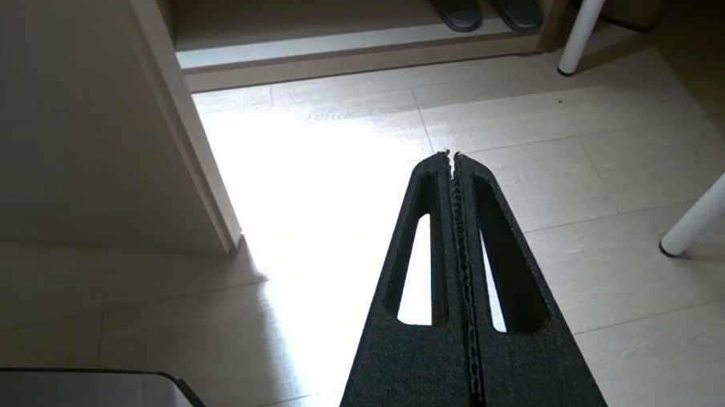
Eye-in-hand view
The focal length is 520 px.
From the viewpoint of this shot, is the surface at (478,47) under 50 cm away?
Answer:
No
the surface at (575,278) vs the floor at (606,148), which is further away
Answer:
The floor at (606,148)
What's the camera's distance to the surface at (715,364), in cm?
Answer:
~77.9 cm
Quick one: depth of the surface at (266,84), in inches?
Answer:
~43.7 in
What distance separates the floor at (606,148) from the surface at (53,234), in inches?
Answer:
~39.8 in
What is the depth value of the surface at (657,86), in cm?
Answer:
~109.6 cm
